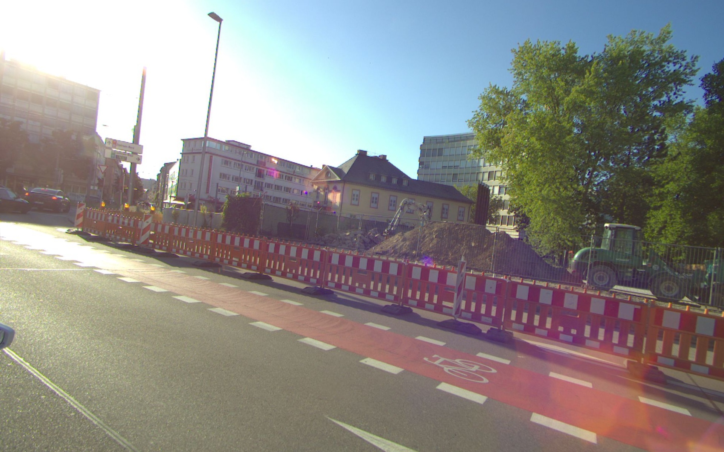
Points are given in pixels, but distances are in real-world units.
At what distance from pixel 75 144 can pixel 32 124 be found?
6040mm

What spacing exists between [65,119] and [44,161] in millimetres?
9799

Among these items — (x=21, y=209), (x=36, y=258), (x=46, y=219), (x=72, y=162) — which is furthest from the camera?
(x=72, y=162)

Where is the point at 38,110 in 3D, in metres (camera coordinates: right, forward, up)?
(-52.60, 60.22, 19.60)

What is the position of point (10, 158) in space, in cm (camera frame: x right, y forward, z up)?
(-5995, 6322, 1269)

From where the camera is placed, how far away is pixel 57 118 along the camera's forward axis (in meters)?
62.3

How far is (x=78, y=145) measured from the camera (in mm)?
59503

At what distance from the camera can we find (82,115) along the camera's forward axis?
6468 cm

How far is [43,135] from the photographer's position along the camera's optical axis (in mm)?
60966

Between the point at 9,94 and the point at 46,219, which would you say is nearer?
the point at 46,219

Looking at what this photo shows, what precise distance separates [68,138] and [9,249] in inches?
2573

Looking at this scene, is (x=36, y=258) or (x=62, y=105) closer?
(x=36, y=258)

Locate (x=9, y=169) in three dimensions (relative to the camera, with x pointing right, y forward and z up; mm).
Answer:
(-54207, 56950, 9775)

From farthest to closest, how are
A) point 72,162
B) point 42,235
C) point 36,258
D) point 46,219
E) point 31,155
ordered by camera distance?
point 72,162 > point 31,155 > point 46,219 > point 42,235 > point 36,258

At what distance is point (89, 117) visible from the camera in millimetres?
65336

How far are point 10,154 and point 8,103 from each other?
30.2 ft

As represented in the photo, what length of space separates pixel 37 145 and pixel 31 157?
2.36 meters

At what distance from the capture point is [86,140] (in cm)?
6144

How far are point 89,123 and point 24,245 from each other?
230ft

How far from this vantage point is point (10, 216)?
2058 cm

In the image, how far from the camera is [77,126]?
210 ft

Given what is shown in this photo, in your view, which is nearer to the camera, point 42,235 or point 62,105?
point 42,235

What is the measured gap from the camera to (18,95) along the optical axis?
5813 cm
